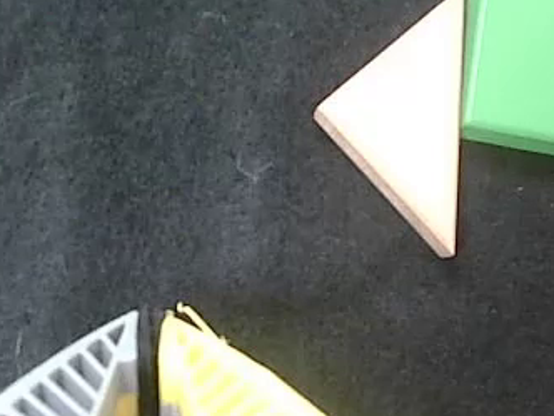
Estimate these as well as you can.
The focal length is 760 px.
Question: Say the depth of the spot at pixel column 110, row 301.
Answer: 13.5 cm

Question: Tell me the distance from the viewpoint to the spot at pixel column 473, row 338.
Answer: 14.3 cm

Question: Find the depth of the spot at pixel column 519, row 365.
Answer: 14.4 cm

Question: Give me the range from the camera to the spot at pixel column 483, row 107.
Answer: 14.1 cm

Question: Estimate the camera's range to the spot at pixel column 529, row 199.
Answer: 14.6 cm

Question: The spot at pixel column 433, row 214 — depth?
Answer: 14.1 cm

